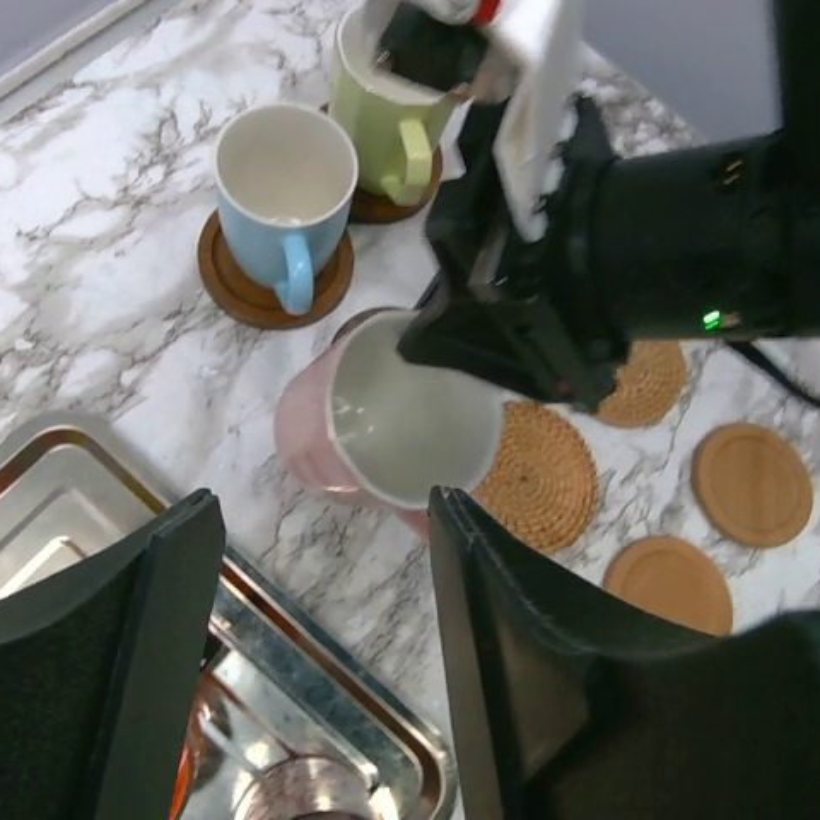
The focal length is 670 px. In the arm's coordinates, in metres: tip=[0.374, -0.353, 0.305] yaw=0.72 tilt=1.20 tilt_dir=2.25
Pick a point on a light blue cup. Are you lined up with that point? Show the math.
Light blue cup: at (284, 158)
Spot straight below the gripper: (288, 594)
Gap right in the image ≈ -0.012 m
Gap up in the image ≈ 0.259 m
Image right, in the arm's axes = (cos(yaw), sin(yaw)) = (cos(0.72), sin(0.72)) = (0.752, 0.659)
Image up, in the arm's axes = (-sin(yaw), cos(yaw)) = (-0.659, 0.752)
Move = gap right × image right + gap up × image up = -0.012 × (0.752, 0.659) + 0.259 × (-0.659, 0.752) = (-0.180, 0.187) m
Goal = tip + move = (0.374, -0.353) + (-0.180, 0.187) = (0.194, -0.166) m
Distance to move = √((-0.180)² + 0.187²) = 0.260 m
Lined up (within 0.02 m)? 0.260 ≥ 0.02, so no
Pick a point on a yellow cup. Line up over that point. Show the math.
Yellow cup: at (393, 118)
Spot straight below the gripper: (288, 594)
Gap right in the image ≈ 0.051 m
Gap up in the image ≈ 0.268 m
Image right, in the arm's axes = (cos(yaw), sin(yaw)) = (cos(0.72), sin(0.72)) = (0.752, 0.659)
Image up, in the arm's axes = (-sin(yaw), cos(yaw)) = (-0.659, 0.752)
Move = gap right × image right + gap up × image up = 0.051 × (0.752, 0.659) + 0.268 × (-0.659, 0.752) = (-0.138, 0.235) m
Goal = tip + move = (0.374, -0.353) + (-0.138, 0.235) = (0.236, -0.118) m
Distance to move = √((-0.138)² + 0.235²) = 0.273 m
Lined up before moving (within 0.02 m)? 0.273 ≥ 0.02, so no
